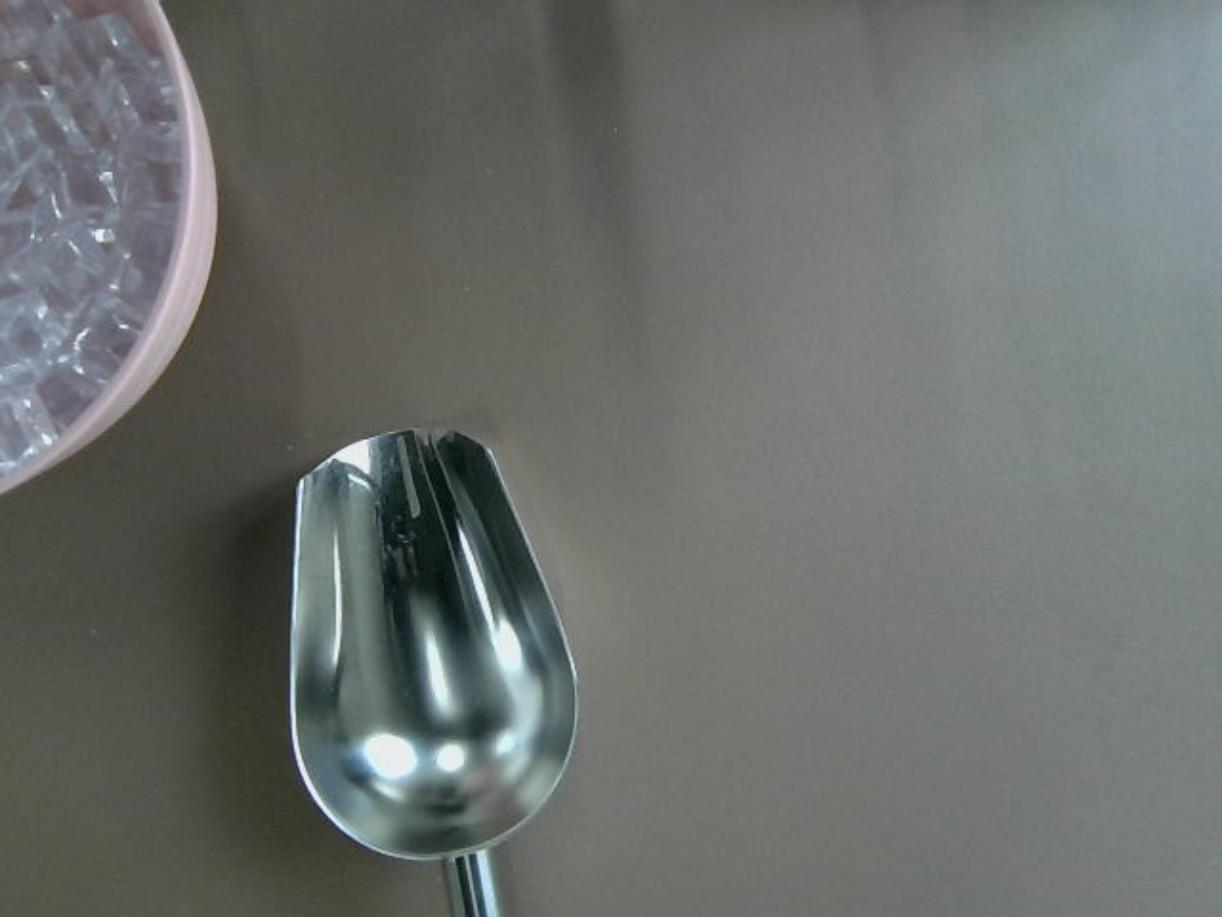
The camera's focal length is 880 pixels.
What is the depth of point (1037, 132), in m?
0.36
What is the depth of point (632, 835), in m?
0.35
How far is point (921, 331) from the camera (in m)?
0.35
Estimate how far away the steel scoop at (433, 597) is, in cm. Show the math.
Physical span ≈ 14.6 cm
Edge pixels: (433, 434), (433, 858)
Apparent span = 858 − 434 = 424 px
Distance = focal length × physical span / apparent span = 880 × 14.6 / 424 = 30.3 cm
